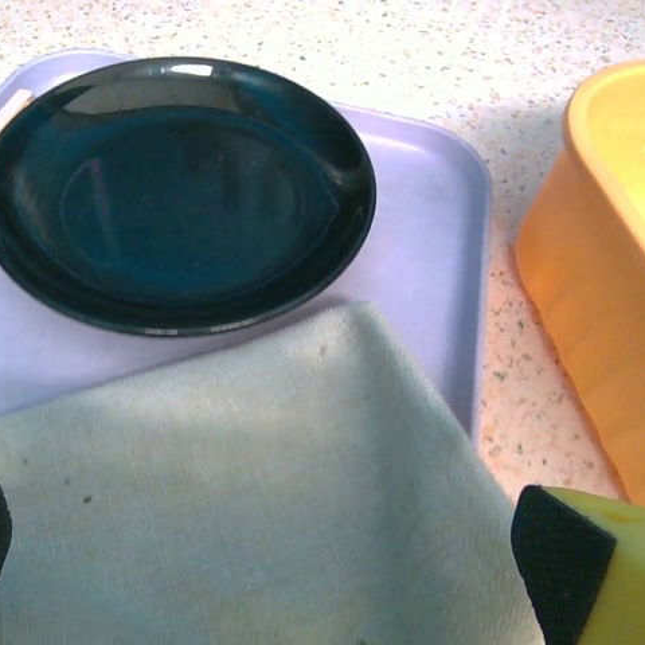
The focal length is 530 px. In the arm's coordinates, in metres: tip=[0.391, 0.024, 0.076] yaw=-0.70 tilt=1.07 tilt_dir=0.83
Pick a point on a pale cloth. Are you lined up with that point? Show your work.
Pale cloth: pixel (212, 484)
Where the gripper would land if lowered vertically: (246, 560)
Offset right in the image: about -0.010 m
Offset up in the image: about 0.019 m
Image right, in the arm's axes = (cos(yaw), sin(yaw)) = (cos(-0.70), sin(-0.70)) = (0.765, -0.644)
Image up, in the arm's axes = (-sin(yaw), cos(yaw)) = (0.644, 0.765)
Move = offset right * image right + offset up * image up = -0.010 * (0.765, -0.644) + 0.019 * (0.644, 0.765) = (0.005, 0.021) m
Target = tip + move = (0.391, 0.024) + (0.005, 0.021) = (0.396, 0.045) m
Length of the move = sqrt(0.005^2 + 0.021^2) = 0.022 m
Lined up (within 0.02 m)? 0.022 >= 0.02, so no
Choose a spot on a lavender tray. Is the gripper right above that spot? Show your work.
Lavender tray: pixel (427, 255)
Where the gripper would land if lowered vertically: (246, 560)
Offset right in the image: about 0.072 m
Offset up in the image: about 0.117 m
Image right, in the arm's axes = (cos(yaw), sin(yaw)) = (cos(-0.70), sin(-0.70)) = (0.765, -0.644)
Image up, in the arm's axes = (-sin(yaw), cos(yaw)) = (0.644, 0.765)
Move = offset right * image right + offset up * image up = 0.072 * (0.765, -0.644) + 0.117 * (0.644, 0.765) = (0.130, 0.043) m
Target = tip + move = (0.391, 0.024) + (0.130, 0.043) = (0.521, 0.067) m
Length of the move = sqrt(0.130^2 + 0.043^2) = 0.137 m
Lined up (within 0.02 m)? 0.137 >= 0.02, so no
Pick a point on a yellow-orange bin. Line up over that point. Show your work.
Yellow-orange bin: pixel (616, 309)
Where the gripper would land if lowered vertically: (246, 560)
Offset right in the image: about 0.105 m
Offset up in the image: about 0.065 m
Image right, in the arm's axes = (cos(yaw), sin(yaw)) = (cos(-0.70), sin(-0.70)) = (0.765, -0.644)
Image up, in the arm's axes = (-sin(yaw), cos(yaw)) = (0.644, 0.765)
Move = offset right * image right + offset up * image up = 0.105 * (0.765, -0.644) + 0.065 * (0.644, 0.765) = (0.122, -0.018) m
Target = tip + move = (0.391, 0.024) + (0.122, -0.018) = (0.513, 0.006) m
Length of the move = sqrt(0.122^2 + (-0.018)^2) = 0.123 m
Lined up already (within 0.02 m)? 0.123 >= 0.02, so no
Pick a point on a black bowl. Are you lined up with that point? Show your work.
Black bowl: pixel (174, 188)
Where the gripper would land if lowered vertically: (246, 560)
Offset right in the image: about -0.031 m
Offset up in the image: about 0.136 m
Image right, in the arm's axes = (cos(yaw), sin(yaw)) = (cos(-0.70), sin(-0.70)) = (0.765, -0.644)
Image up, in the arm's axes = (-sin(yaw), cos(yaw)) = (0.644, 0.765)
Move = offset right * image right + offset up * image up = -0.031 * (0.765, -0.644) + 0.136 * (0.644, 0.765) = (0.064, 0.124) m
Target = tip + move = (0.391, 0.024) + (0.064, 0.124) = (0.455, 0.148) m
Length of the move = sqrt(0.064^2 + 0.124^2) = 0.140 m
Lined up (within 0.02 m)? 0.140 >= 0.02, so no
